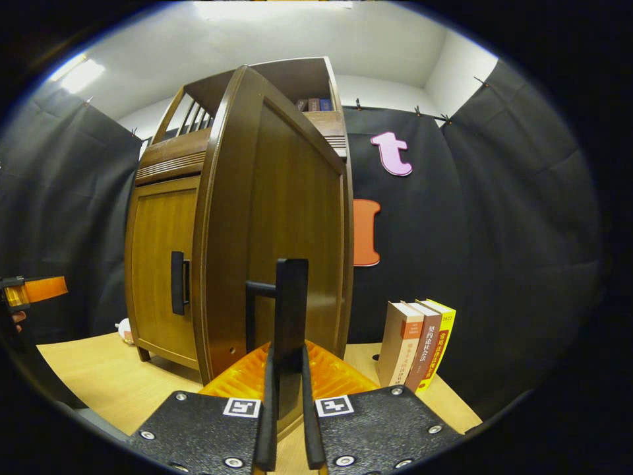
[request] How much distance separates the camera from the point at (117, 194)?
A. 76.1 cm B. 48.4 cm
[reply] A.
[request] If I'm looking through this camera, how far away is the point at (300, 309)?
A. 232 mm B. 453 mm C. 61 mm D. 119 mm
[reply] D.
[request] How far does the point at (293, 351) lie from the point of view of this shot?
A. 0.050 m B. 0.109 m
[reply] B.
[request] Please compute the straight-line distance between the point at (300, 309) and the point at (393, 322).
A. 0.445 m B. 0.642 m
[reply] A.
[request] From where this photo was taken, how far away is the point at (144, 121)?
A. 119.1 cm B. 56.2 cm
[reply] A.
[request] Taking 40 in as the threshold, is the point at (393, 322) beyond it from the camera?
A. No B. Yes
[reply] A.
